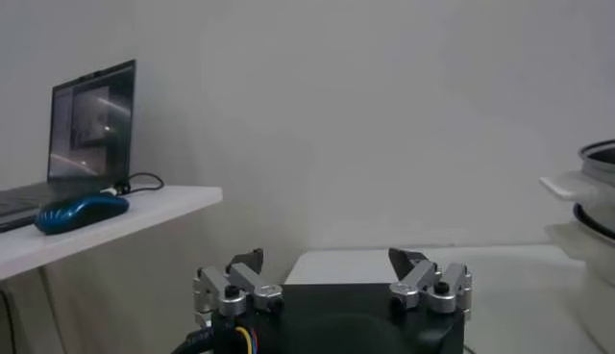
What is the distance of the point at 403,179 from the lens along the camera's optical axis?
0.66 metres

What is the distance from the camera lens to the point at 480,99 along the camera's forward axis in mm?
592

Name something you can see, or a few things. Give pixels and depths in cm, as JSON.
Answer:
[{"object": "laptop", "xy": [91, 119], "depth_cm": 70.3}]

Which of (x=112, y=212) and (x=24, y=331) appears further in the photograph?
(x=24, y=331)

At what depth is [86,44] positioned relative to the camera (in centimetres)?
79.1

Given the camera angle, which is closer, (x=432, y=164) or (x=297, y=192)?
(x=432, y=164)

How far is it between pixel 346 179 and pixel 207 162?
1.116 ft

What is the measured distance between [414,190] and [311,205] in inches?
8.89

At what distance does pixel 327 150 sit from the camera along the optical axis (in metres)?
0.69

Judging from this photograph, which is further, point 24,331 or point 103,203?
point 24,331

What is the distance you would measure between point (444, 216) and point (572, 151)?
250 mm

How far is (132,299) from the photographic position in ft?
3.02

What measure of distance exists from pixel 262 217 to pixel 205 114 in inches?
10.95

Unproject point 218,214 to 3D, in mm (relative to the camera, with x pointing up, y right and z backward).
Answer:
(-82, -222, -792)

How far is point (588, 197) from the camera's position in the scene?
1.011 feet

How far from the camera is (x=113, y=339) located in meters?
0.97

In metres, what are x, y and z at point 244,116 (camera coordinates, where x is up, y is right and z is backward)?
(0.148, -0.144, -0.722)

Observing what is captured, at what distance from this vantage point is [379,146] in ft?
2.17
